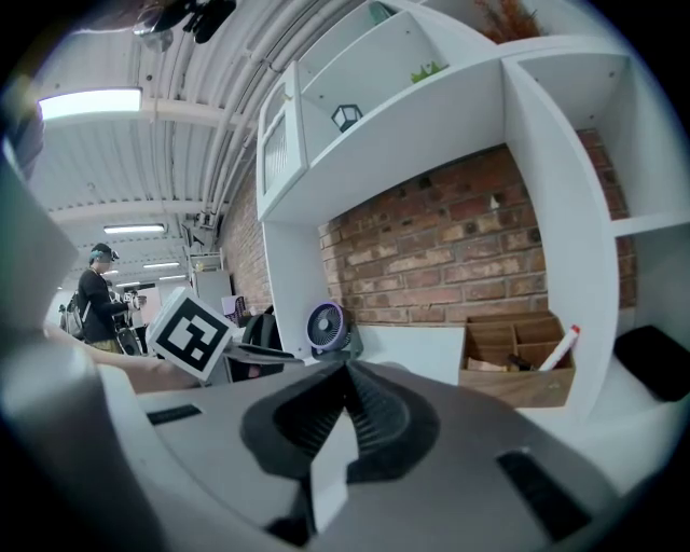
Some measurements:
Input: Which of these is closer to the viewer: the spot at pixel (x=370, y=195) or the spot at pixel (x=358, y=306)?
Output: Closer: the spot at pixel (x=370, y=195)
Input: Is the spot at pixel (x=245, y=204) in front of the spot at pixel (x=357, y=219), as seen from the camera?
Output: No
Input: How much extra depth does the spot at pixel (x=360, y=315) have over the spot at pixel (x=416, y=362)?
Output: Depth difference is 25.7 cm.
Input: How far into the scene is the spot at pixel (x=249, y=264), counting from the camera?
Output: 158.1 cm.
